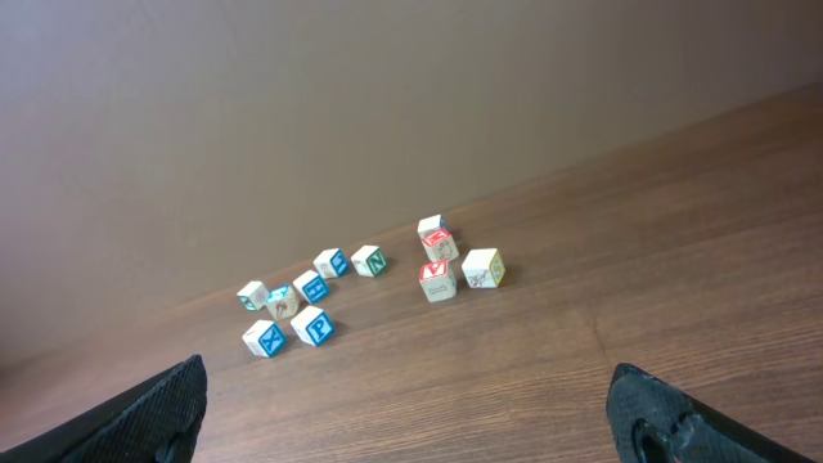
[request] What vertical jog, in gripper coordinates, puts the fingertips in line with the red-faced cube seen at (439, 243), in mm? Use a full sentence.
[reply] In the gripper frame, the vertical correction needed to align with the red-faced cube seen at (439, 243) is 146 millimeters down.
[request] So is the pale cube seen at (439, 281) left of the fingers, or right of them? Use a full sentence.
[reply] To center on the pale cube seen at (439, 281), the arm must translate right.
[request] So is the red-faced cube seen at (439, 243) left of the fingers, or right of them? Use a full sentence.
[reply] To center on the red-faced cube seen at (439, 243), the arm must translate right.
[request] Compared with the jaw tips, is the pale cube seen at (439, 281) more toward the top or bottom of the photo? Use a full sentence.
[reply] The pale cube seen at (439, 281) is closer to the top edge than the jaw tips.
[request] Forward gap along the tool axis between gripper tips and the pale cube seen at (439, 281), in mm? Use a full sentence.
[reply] The approach-axis offset between the TCP and the pale cube seen at (439, 281) is 297 millimeters.
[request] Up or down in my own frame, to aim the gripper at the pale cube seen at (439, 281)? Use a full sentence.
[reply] In the tool frame, pointing straight at the pale cube seen at (439, 281) requires the gripper to move down.
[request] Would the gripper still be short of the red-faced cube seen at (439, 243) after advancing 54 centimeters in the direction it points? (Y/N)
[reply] N
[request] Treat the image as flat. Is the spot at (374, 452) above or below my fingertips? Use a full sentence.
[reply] In the image, the spot at (374, 452) is below the fingertips.
